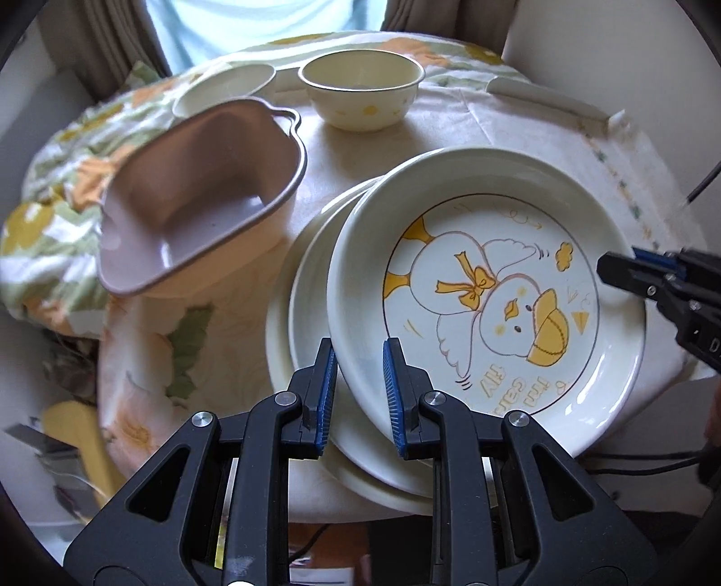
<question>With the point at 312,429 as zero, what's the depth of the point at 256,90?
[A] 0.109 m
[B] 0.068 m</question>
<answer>A</answer>
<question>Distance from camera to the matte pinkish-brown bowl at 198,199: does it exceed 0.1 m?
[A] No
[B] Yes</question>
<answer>B</answer>
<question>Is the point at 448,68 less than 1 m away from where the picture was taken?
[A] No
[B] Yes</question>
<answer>B</answer>
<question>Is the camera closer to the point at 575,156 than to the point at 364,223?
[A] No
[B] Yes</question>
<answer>A</answer>
